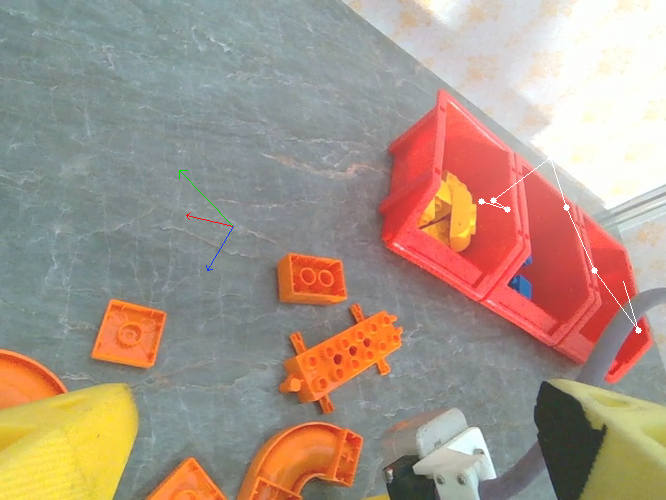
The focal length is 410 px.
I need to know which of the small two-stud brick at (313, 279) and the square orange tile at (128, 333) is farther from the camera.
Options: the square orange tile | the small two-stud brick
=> the small two-stud brick
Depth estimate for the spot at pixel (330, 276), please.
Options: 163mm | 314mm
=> 314mm
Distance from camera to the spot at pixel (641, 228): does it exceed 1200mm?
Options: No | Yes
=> No
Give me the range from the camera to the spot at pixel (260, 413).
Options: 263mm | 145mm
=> 263mm
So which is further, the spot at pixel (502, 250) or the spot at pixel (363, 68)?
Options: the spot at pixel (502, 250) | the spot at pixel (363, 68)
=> the spot at pixel (363, 68)
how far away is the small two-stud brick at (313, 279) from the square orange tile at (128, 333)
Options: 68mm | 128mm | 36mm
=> 128mm
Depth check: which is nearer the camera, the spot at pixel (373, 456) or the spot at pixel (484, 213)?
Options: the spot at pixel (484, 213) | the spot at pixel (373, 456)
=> the spot at pixel (373, 456)
